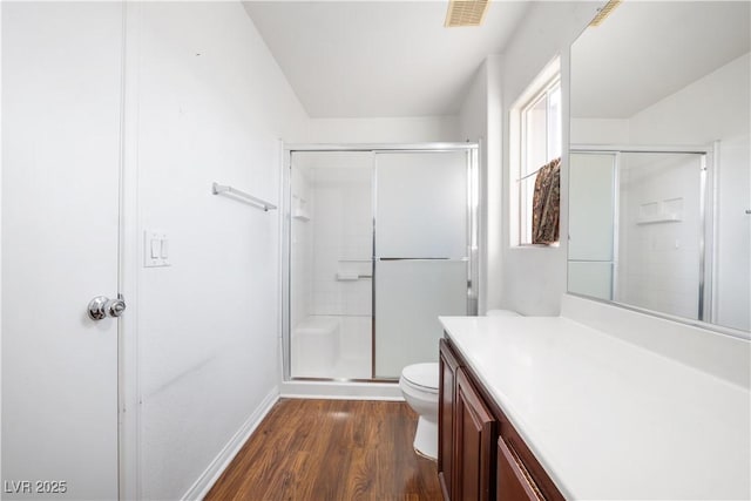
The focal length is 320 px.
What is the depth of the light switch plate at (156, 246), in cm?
115.7
